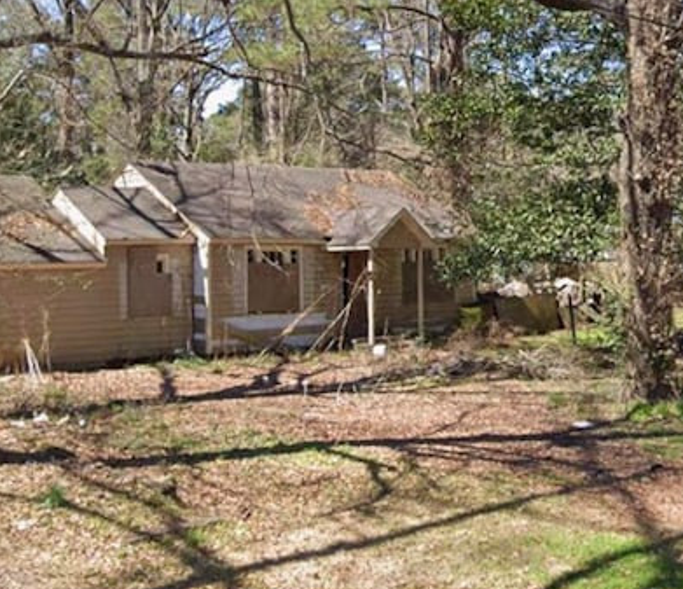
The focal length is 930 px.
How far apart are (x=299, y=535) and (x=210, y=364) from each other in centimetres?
1070

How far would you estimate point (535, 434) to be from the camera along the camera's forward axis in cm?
1029

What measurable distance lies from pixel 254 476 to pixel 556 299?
15330 mm

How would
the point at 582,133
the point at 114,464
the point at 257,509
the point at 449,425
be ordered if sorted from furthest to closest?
1. the point at 582,133
2. the point at 449,425
3. the point at 114,464
4. the point at 257,509

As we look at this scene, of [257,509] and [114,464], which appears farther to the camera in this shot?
[114,464]

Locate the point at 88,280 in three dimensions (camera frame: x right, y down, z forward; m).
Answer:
(-4.69, -0.25, 17.61)

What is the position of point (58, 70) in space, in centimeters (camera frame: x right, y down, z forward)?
(-335, -265, 1134)

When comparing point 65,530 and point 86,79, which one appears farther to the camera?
point 86,79

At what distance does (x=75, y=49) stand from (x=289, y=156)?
2.92 meters

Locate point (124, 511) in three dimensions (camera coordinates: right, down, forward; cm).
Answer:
(-171, 172, 746)

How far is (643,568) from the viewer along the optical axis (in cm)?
584

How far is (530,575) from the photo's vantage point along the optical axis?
227 inches

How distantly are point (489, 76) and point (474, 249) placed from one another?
304 centimetres

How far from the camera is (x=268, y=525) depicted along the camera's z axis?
7055mm

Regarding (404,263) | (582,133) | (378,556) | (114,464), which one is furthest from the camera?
(404,263)

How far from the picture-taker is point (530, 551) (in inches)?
245

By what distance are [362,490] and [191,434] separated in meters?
3.11

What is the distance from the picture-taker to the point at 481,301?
23.4m

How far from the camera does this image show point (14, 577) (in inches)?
243

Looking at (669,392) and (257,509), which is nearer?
(257,509)

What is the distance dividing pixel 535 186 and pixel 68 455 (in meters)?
9.75

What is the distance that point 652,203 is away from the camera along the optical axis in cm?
1126

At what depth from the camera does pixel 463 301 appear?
2361 centimetres
